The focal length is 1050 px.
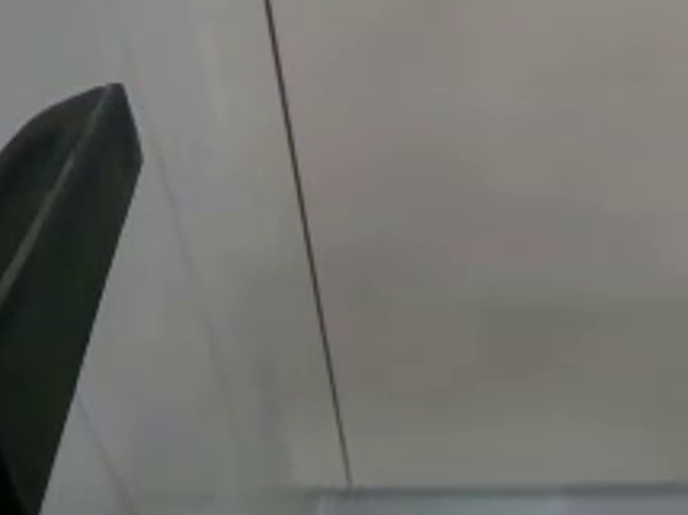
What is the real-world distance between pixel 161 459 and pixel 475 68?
213 mm

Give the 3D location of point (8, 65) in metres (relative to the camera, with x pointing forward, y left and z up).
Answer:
(0.293, 0.092, 0.053)

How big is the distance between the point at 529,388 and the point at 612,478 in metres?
0.15

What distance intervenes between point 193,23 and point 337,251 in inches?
6.53

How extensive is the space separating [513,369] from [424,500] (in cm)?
24.9

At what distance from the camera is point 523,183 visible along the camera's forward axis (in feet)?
1.69

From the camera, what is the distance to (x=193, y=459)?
48.4cm

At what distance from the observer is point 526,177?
513mm

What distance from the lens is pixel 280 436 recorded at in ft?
2.25

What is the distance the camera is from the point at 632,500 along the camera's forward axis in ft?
2.76

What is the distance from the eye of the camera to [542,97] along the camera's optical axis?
0.47m

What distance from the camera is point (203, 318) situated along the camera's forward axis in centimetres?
49.1

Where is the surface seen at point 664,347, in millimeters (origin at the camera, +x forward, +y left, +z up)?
(626, -195, -55)

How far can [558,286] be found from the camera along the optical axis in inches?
22.85

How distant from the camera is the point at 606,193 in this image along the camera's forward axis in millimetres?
520

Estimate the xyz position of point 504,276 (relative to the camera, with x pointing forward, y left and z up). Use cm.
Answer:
(57.6, -8.9, -1.0)

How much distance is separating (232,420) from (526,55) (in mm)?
244

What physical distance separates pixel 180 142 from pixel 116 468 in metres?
0.13
